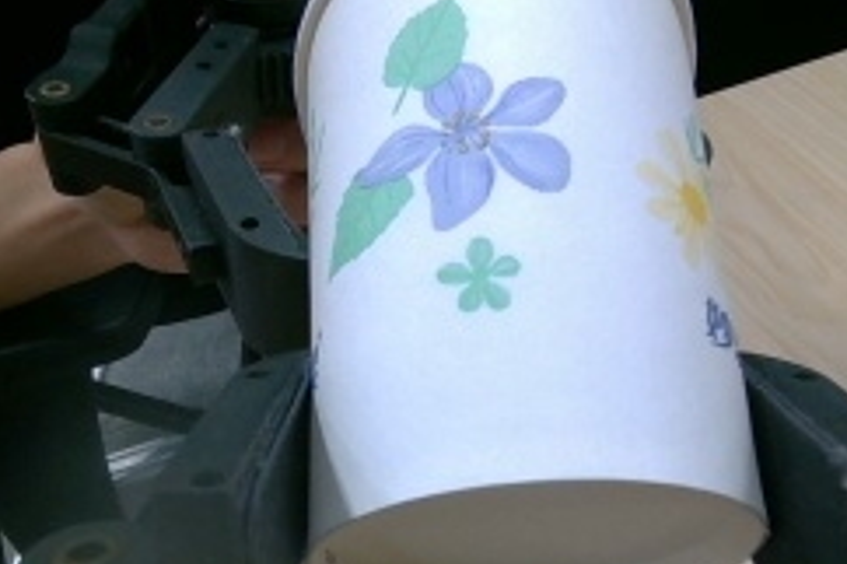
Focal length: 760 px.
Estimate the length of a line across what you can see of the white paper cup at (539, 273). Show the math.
Actual size ≈ 4.6 cm
Opposite edges: (311, 281), (717, 268)
Size in the image = √((717 - 311)² + (281 - 268)²) = 406 px
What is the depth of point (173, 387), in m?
1.613
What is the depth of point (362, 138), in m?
0.087
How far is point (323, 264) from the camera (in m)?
0.088
